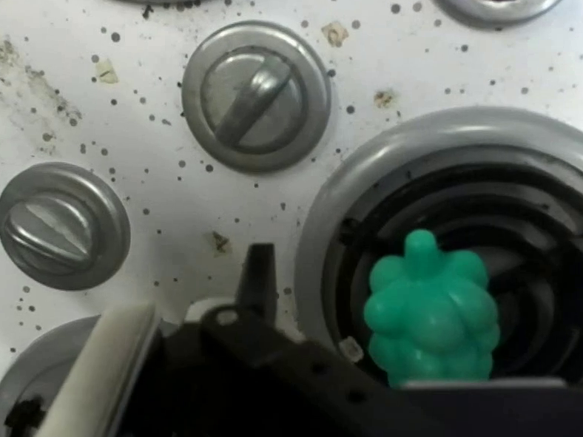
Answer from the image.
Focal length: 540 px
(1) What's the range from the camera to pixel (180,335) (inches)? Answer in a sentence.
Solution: Seen from the camera, pixel (180,335) lies at a depth of 5 inches.
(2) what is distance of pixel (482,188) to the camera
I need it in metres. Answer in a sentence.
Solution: Along the camera's viewing axis, pixel (482,188) is 0.18 metres out.
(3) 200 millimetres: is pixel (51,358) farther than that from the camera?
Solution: Yes.
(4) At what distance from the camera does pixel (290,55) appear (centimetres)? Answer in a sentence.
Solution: The distance from the camera to pixel (290,55) is 19 centimetres.
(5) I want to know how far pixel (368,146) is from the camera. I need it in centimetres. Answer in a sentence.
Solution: Measured from the camera, pixel (368,146) is 19 centimetres away.
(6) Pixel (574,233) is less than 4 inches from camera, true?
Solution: No.
